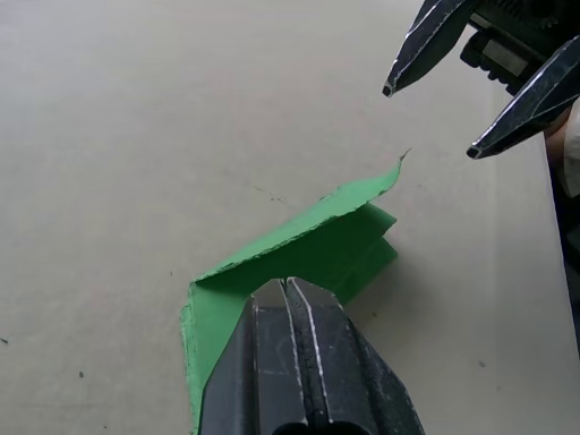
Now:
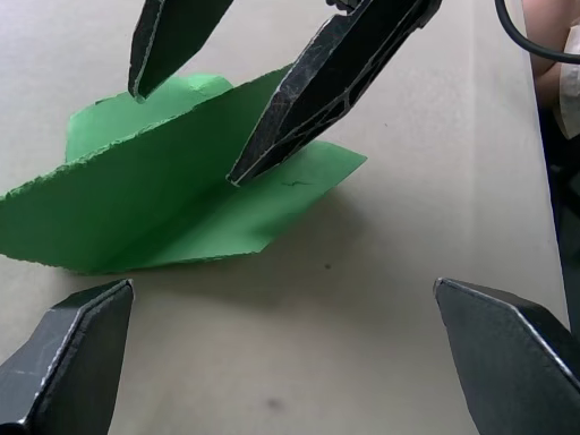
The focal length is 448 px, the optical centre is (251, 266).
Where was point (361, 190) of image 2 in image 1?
[401, 247]
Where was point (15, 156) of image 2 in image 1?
[111, 200]
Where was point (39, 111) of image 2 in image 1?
[128, 159]
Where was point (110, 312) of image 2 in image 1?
on the gripper
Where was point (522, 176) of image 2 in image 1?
[540, 241]
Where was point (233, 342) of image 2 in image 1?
hidden
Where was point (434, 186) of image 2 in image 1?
[463, 246]
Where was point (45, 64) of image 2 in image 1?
[132, 115]
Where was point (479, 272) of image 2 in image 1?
[504, 328]
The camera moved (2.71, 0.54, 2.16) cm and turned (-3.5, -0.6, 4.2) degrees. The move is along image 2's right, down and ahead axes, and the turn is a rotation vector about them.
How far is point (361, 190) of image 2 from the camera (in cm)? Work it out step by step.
In image 1: (401, 247)
Lens distortion: small
With the camera's turn undone = (401, 247) rotated by (3.5, 0.6, -4.2) degrees = (404, 208)
Shift in x = 404 - 361 = 43 px
Pixels from centre = 404 - 251 = 153 px
Depth = (focal length * move right - pixels from centre * move ahead) / shift = (448 * 2.71 - 153 * 2.16) / 43 = (1214.08 - 330.48) / 43 = 883.6 / 43 = 20.5 cm
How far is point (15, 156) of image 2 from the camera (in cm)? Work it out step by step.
In image 1: (111, 200)
Lens distortion: small
With the camera's turn undone = (111, 200) rotated by (3.5, 0.6, -4.2) degrees = (109, 182)
Shift in x = 109 - 15 = 94 px
Pixels from centre = 109 - 251 = -142 px
Depth = (focal length * move right - pixels from centre * move ahead) / shift = (448 * 2.71 - (-142) * 2.16) / 94 = (1214.08 - (-306.72)) / 94 = 1520.8 / 94 = 16.2 cm
